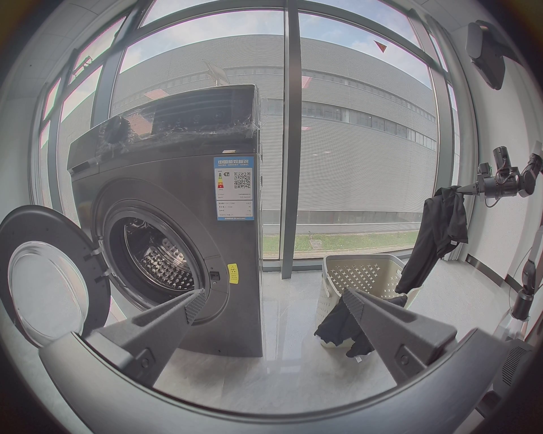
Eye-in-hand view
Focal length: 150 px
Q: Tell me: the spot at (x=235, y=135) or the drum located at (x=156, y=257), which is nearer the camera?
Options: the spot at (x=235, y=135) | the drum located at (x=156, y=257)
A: the spot at (x=235, y=135)
